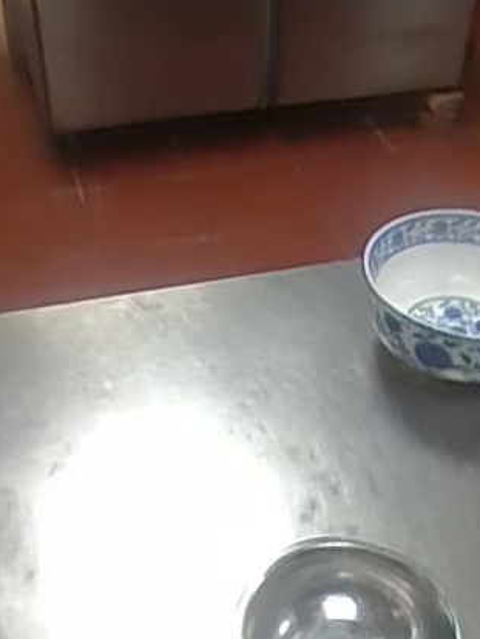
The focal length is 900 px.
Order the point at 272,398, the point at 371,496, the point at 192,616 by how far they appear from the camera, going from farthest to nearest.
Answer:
1. the point at 272,398
2. the point at 371,496
3. the point at 192,616

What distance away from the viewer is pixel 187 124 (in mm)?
2297

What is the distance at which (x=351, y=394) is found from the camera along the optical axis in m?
0.701

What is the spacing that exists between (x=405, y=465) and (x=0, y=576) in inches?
11.33

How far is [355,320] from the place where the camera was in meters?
0.758

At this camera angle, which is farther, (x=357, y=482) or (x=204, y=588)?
(x=357, y=482)

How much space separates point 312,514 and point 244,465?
64 mm

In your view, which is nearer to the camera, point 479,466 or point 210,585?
point 210,585

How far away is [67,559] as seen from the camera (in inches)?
23.34

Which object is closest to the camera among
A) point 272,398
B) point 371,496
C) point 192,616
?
point 192,616

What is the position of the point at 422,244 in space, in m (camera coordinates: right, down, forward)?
(0.155, -0.063, 0.766)

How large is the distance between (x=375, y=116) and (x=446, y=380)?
1.788 meters

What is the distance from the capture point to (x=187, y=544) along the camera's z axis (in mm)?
603

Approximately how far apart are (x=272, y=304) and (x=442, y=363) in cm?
17.3

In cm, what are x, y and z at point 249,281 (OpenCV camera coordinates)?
(0.9, -3.4, 82.6)

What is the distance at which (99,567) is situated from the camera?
588 mm

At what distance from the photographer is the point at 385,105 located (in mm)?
2377

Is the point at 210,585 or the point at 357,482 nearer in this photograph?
the point at 210,585

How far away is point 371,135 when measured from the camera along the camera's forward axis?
2394mm

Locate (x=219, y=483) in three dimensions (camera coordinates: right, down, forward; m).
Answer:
(-0.014, 0.117, 0.639)

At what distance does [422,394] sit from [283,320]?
136 mm

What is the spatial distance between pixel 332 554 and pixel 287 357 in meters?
0.211

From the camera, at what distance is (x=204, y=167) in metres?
2.297
